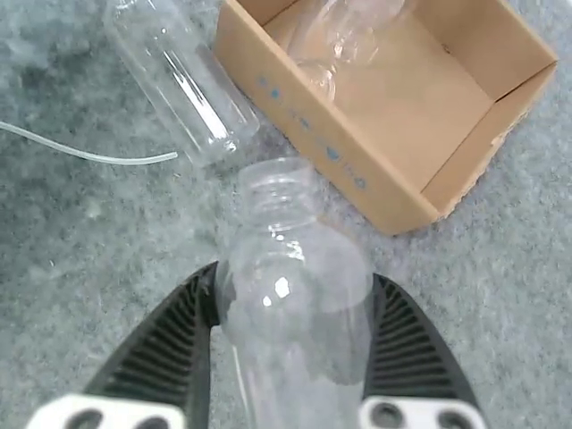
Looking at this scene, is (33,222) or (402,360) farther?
(33,222)

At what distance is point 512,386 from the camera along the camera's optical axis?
242 mm

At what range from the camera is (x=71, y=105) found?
0.221 metres

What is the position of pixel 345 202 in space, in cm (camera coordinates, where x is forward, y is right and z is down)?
(24.6, 3.1, -0.8)

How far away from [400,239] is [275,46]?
132 millimetres

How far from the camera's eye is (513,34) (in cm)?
26.1

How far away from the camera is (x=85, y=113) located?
0.221m

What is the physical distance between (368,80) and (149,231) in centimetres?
17.4

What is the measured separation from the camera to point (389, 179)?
20.3cm

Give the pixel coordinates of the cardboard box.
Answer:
(407,125)

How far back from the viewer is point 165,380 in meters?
0.087

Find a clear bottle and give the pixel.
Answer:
[288,224]

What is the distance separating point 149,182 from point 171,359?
14.6 centimetres

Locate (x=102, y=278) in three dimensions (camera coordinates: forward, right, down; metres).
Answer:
(0.203, -0.096, 0.031)

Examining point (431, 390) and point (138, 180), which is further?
point (138, 180)

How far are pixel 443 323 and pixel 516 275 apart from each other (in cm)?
6.3

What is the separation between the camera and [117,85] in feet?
0.752

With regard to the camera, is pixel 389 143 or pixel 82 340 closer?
pixel 82 340

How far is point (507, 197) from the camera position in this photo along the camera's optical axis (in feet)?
0.897
